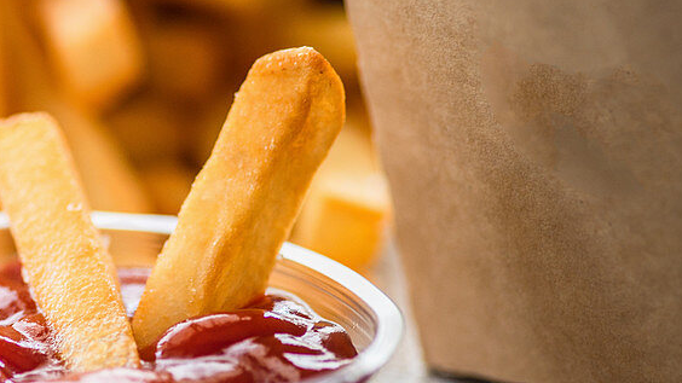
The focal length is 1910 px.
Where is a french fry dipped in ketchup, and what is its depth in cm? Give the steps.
Location: (244, 192)
Edge pixels: (149, 346), (322, 56)
Size in the image = sqrt((322 - 149)^2 + (346 - 56)^2) = 338 px
Real size ≈ 4.0 cm
Depth = focal length * real size / size in the image = 1910 * 4.0 / 338 = 22.6 cm
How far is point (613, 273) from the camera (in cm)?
23.0
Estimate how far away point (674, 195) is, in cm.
21.7
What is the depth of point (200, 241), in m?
0.226
